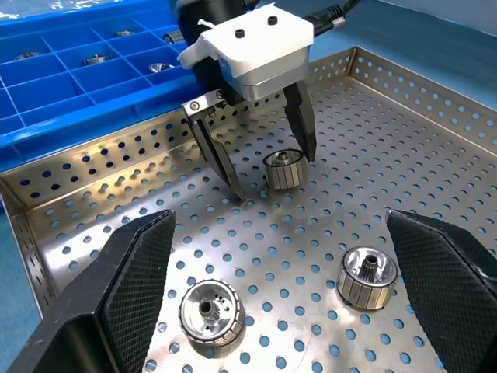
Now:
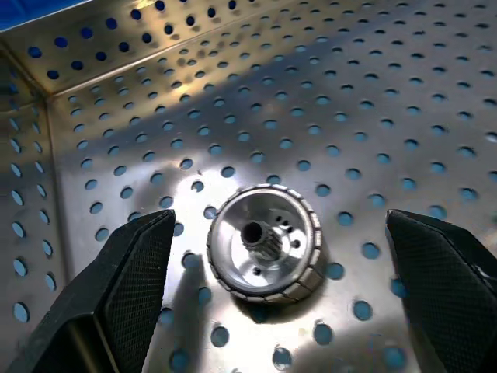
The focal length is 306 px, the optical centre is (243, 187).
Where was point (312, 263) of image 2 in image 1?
[236, 319]
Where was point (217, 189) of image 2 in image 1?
[174, 278]
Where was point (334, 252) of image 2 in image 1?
[247, 310]
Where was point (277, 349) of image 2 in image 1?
[221, 371]
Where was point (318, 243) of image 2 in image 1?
[238, 308]
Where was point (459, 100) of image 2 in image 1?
[309, 210]
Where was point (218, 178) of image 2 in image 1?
[174, 270]
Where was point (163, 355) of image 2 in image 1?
out of view
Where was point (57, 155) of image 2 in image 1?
[46, 260]
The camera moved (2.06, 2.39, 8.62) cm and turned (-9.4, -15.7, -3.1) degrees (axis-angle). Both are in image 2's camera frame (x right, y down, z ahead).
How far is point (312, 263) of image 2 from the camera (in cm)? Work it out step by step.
Match in image 1: (236, 319)
Lens distortion: small
With the camera's turn undone = (236, 319) rotated by (9.4, 15.7, 3.1) degrees = (314, 267)
Shift in y = 267 - 263 = 4 px, too small to triangulate
Estimated depth ≈ 8.3 cm
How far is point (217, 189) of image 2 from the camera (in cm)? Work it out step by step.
Match in image 1: (174, 278)
Lens distortion: small
With the camera's turn undone = (174, 278) rotated by (9.4, 15.7, 3.1) degrees = (257, 222)
Shift in x = 257 - 217 = 40 px
Pixels from centre = 257 - 243 = 14 px
Depth = (focal length · move right - pixels from centre · move ahead) / shift = (306 · 2.06 - 14 · 8.62) / 40 = (630.36 - 120.68) / 40 = 509.68 / 40 = 12.7 cm
